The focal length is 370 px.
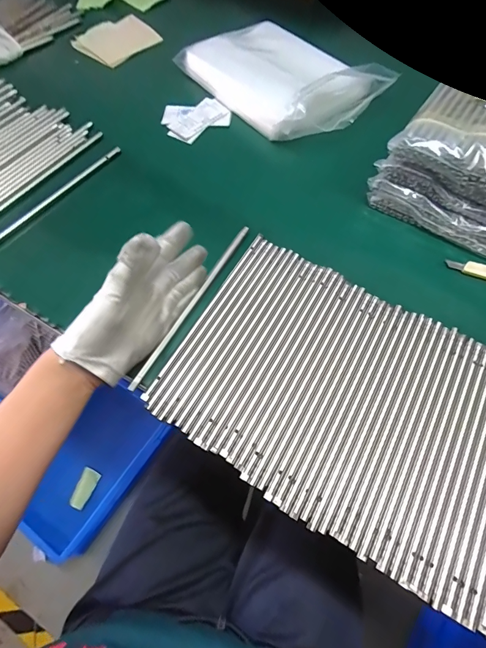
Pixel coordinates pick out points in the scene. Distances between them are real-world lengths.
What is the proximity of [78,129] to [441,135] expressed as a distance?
0.46 metres

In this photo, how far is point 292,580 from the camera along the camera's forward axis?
417mm

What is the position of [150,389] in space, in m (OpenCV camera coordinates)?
(-0.086, 0.062, 0.349)

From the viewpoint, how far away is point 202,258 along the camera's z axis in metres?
0.38

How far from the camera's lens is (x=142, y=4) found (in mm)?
667

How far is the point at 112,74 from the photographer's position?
585mm

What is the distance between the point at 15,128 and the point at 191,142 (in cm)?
25.2

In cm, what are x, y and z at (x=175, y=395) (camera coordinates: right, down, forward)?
(-6.3, 6.7, 34.8)

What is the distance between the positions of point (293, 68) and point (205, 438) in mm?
525

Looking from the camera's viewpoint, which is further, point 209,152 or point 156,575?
point 209,152

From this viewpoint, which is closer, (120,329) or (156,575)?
(120,329)

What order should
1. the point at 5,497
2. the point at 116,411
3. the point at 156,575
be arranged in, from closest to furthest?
the point at 5,497, the point at 156,575, the point at 116,411

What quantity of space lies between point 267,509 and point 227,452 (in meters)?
0.21

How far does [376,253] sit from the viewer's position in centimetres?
52.7

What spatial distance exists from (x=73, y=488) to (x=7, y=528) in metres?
0.78

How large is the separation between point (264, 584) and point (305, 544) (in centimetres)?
6.7

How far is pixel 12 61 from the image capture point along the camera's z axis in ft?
1.97

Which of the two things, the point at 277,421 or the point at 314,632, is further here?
the point at 314,632

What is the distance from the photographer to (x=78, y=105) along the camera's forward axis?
54.3 centimetres

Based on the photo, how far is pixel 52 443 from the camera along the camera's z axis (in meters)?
0.32

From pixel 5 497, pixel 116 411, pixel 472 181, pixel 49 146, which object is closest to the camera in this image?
pixel 5 497

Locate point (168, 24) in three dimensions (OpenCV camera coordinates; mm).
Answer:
(-129, -521, 647)

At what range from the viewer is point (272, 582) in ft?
1.38
